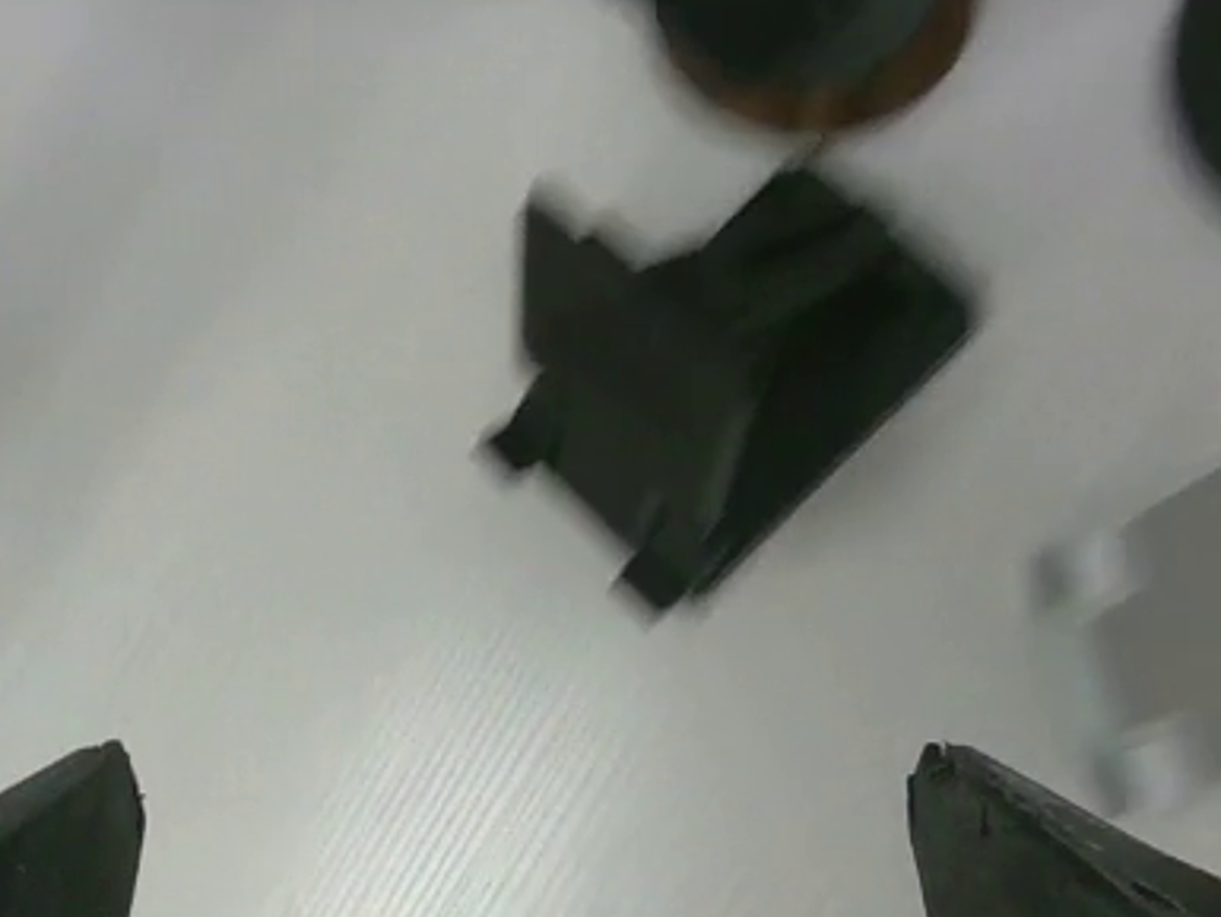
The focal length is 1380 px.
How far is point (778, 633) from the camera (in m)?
0.362
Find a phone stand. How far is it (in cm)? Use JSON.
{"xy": [734, 360], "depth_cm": 27.2}
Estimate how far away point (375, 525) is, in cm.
39.5
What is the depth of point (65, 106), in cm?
44.7
